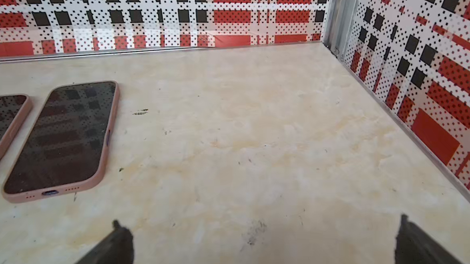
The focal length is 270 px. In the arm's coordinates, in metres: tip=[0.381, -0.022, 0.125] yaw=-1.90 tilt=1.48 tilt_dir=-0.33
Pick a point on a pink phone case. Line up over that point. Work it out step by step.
Pink phone case: pixel (97, 179)
Spot straight below the gripper: below the picture
Offset right in the picture ≈ -0.139 m
Offset up in the picture ≈ 0.111 m
Picture right, in the arm's axes = (cos(yaw), sin(yaw)) = (cos(-1.90), sin(-1.90)) = (-0.323, -0.946)
Picture up, in the arm's axes = (-sin(yaw), cos(yaw)) = (0.946, -0.323)
Move = offset right * picture right + offset up * picture up = -0.139 * (-0.323, -0.946) + 0.111 * (0.946, -0.323) = (0.150, 0.096) m
Goal = tip + move = (0.381, -0.022) + (0.150, 0.096) = (0.531, 0.074) m
Length of the move = sqrt(0.150^2 + 0.096^2) = 0.178 m
Lined up to begin with (within 0.02 m)? 0.178 >= 0.02, so no
